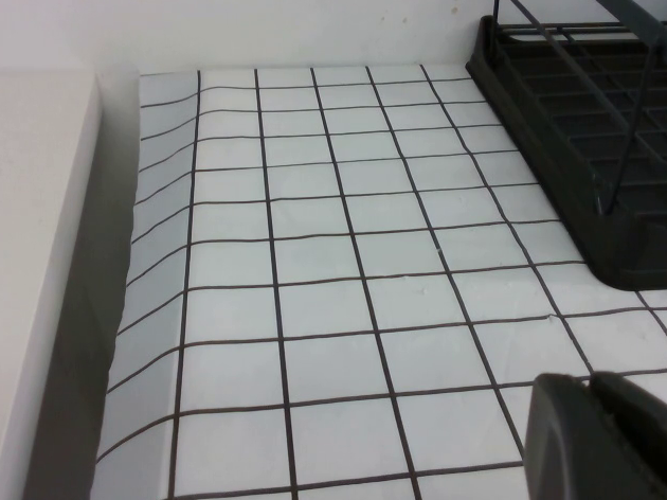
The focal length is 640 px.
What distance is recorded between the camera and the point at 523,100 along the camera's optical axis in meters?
0.48

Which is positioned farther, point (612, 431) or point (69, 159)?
point (69, 159)

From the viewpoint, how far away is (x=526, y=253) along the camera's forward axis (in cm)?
38.7

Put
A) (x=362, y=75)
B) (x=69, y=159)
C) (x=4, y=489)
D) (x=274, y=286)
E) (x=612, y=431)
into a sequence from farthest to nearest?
1. (x=362, y=75)
2. (x=69, y=159)
3. (x=274, y=286)
4. (x=4, y=489)
5. (x=612, y=431)

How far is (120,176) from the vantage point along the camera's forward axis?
0.63m

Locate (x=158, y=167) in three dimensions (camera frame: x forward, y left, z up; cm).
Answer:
(45.8, 12.4, 5.8)

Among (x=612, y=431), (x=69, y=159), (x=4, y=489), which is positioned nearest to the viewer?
(x=612, y=431)

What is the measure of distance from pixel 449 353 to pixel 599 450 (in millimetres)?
243

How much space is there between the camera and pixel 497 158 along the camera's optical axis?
18.55 inches

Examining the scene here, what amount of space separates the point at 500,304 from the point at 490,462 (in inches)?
3.93

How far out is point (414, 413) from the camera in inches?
11.60

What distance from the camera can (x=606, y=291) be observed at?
36.2 cm

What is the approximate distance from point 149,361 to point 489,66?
0.38 m

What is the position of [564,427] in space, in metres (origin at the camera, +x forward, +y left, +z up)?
(0.092, -0.033, -0.025)

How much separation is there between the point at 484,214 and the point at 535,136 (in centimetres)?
8.2

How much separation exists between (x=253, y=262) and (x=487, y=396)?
0.15 metres

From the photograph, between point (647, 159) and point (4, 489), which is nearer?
point (4, 489)

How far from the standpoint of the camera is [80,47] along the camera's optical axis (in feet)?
1.79

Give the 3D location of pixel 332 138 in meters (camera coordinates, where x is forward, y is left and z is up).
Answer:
(0.487, 0.000, 0.084)

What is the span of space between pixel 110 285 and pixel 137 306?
1.086 feet

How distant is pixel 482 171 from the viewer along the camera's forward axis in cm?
45.7

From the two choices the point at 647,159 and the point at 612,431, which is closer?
the point at 612,431

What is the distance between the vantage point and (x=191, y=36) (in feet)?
1.81
